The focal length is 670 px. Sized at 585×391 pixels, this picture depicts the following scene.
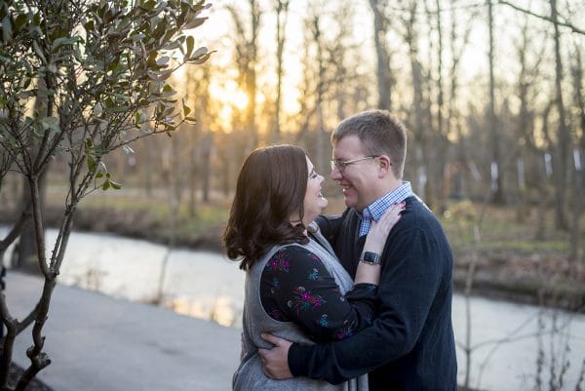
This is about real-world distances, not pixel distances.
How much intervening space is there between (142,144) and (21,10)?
35.3m

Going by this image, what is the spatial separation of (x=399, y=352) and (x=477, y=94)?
124 ft

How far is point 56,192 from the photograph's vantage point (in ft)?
129

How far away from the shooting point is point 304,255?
92.3 inches

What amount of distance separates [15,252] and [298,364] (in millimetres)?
11490

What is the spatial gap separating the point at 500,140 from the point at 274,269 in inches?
1077

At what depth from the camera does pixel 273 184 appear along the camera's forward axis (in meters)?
2.43

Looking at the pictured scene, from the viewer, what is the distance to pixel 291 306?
2311mm

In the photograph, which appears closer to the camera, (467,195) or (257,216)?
(257,216)

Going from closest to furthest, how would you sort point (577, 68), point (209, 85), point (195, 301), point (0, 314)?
point (0, 314), point (577, 68), point (195, 301), point (209, 85)

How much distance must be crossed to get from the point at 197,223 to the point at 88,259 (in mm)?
7372

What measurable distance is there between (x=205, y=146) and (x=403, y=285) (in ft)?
105

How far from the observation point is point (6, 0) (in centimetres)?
267

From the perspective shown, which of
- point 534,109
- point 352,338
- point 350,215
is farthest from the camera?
point 534,109

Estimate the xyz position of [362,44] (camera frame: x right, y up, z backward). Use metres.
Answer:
(1.26, 2.73, -12.12)

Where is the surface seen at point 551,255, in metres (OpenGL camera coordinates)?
(5.88, -1.37, -15.23)

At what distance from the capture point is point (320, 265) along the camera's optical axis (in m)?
2.35

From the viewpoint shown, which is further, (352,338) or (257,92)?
(257,92)

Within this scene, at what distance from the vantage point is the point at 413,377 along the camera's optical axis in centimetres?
247

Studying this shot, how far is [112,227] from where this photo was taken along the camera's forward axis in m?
24.0

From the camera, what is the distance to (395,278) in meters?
2.37

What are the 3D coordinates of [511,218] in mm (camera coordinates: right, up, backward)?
(7920, -847, -24281)

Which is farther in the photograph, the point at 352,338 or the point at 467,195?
the point at 467,195
